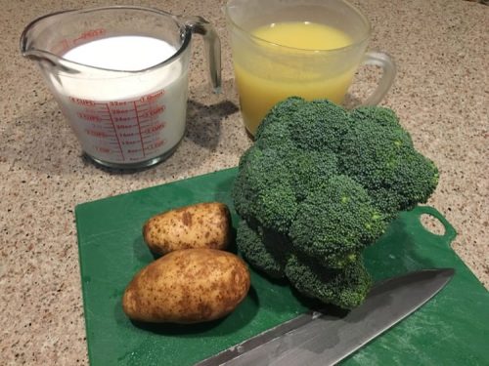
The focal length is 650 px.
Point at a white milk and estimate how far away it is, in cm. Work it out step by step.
Position in the image: (124, 99)
Endpoints: (78, 46), (170, 149)
Apparent size = sqrt((170 - 78)**2 + (149 - 46)**2) = 138 px
Real size ~ 12.9 cm
Depth = focal length * real size / apparent size = 650 * 12.9 / 138 = 60.8 cm
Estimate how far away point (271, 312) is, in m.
0.545
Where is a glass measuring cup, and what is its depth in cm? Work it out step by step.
Position in the image: (120, 94)
Endpoints: (26, 27), (185, 117)
Apparent size = sqrt((185 - 26)**2 + (117 - 27)**2) = 183 px
Real size ~ 17.1 cm
Depth = focal length * real size / apparent size = 650 * 17.1 / 183 = 60.7 cm
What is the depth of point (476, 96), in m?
0.786
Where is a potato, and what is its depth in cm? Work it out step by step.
Position in the image: (187, 287)
Endpoints: (122, 301), (248, 273)
Apparent size = sqrt((248 - 122)**2 + (301 - 273)**2) = 129 px
Real size ~ 10.2 cm
Depth = focal length * real size / apparent size = 650 * 10.2 / 129 = 51.4 cm
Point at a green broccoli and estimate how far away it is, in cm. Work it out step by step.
Position in the image: (326, 194)
Endpoints: (275, 276), (377, 106)
Apparent size = sqrt((377 - 275)**2 + (276 - 106)**2) = 198 px
Real size ~ 15.8 cm
Depth = focal length * real size / apparent size = 650 * 15.8 / 198 = 51.9 cm
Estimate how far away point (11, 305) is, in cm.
55.2
